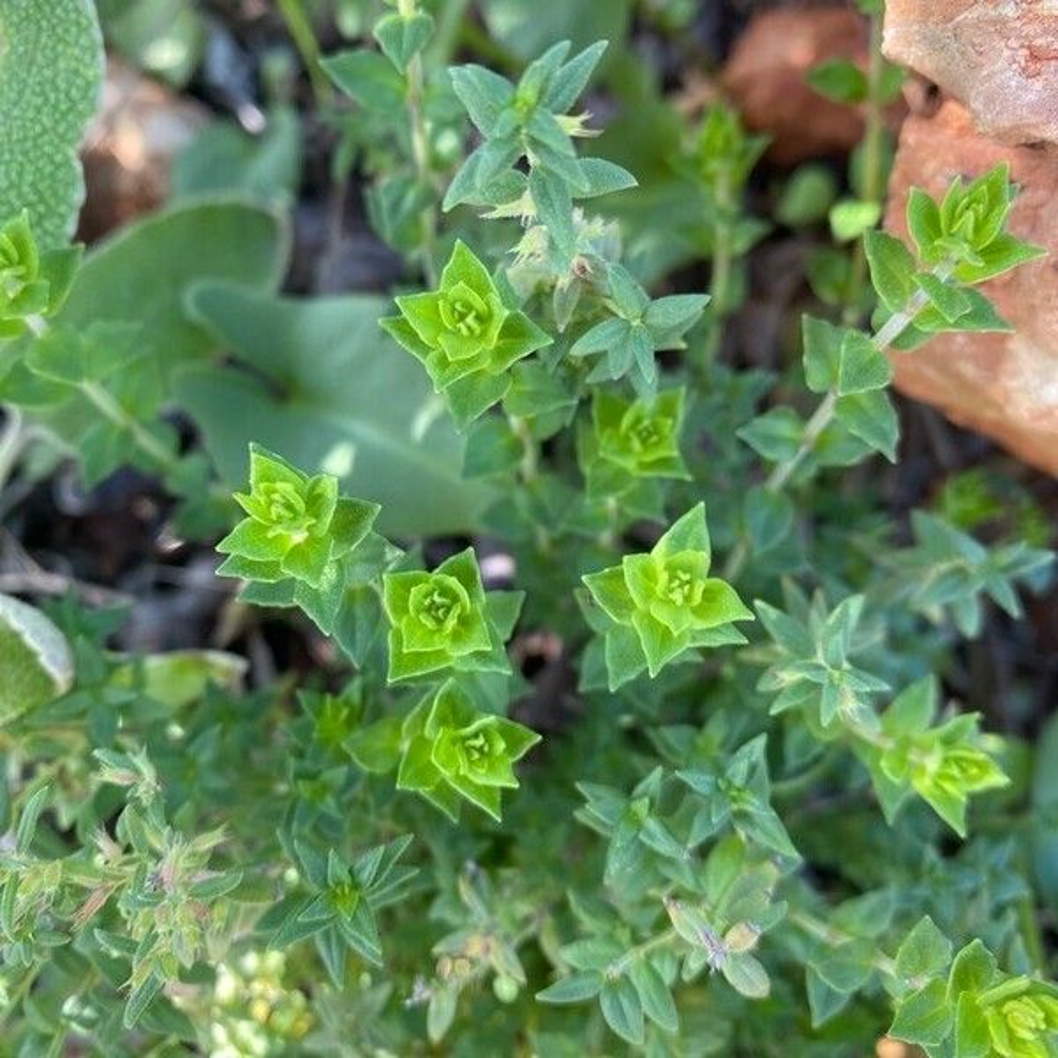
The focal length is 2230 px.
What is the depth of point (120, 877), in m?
0.24
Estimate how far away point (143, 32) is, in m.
0.36
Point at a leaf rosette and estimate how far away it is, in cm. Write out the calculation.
Pixel: (466, 335)
Endpoints: (455, 244), (491, 406)
Apparent size = sqrt((491 - 455)^2 + (406 - 244)^2) = 166 px
True size: about 1.8 cm
Distance from the camera = focal length * true size / apparent size = 2230 * 1.8 / 166 = 24.2 cm
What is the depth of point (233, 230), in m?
0.34
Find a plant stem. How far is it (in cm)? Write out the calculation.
Pixel: (868, 166)
Endpoints: (854, 325), (879, 18)
Apparent size = sqrt((879 - 854)^2 + (325 - 18)^2) = 308 px
True size: about 4.2 cm
Distance from the camera = focal length * true size / apparent size = 2230 * 4.2 / 308 = 30.4 cm
